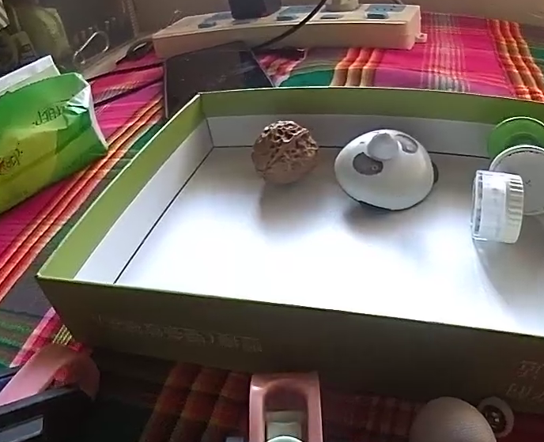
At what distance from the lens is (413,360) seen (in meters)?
0.120

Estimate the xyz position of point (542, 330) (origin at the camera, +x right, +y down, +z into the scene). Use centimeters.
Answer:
(9.2, 3.3, 14.3)

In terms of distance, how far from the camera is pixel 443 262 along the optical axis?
17.6 cm

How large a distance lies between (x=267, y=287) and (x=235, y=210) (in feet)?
0.177

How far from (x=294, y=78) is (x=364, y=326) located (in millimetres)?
270

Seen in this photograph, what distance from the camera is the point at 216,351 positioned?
0.476ft

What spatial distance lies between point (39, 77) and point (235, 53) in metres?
0.171

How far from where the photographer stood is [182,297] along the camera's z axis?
133 millimetres

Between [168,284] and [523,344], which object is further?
[168,284]

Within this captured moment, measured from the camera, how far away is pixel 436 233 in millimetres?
189

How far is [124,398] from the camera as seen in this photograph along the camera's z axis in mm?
151

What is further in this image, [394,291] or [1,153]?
[1,153]

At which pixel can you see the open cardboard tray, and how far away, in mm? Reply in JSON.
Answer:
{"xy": [363, 345], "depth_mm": 122}

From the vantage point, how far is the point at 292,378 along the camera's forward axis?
0.118 metres

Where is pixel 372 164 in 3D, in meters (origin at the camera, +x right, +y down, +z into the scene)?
(0.042, -0.025, 0.203)

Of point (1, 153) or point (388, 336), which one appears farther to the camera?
point (1, 153)

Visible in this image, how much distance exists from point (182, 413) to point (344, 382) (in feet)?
0.171

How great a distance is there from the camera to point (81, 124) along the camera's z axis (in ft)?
0.927
